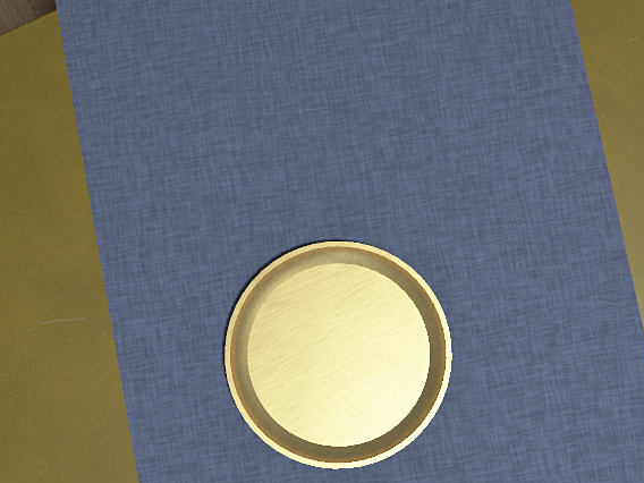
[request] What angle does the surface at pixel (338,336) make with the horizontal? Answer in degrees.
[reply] 0
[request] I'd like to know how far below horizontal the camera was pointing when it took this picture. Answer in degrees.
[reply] 82
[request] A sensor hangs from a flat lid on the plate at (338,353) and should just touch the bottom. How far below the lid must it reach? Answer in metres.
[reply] 0.01
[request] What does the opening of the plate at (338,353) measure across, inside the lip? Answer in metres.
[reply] 0.15
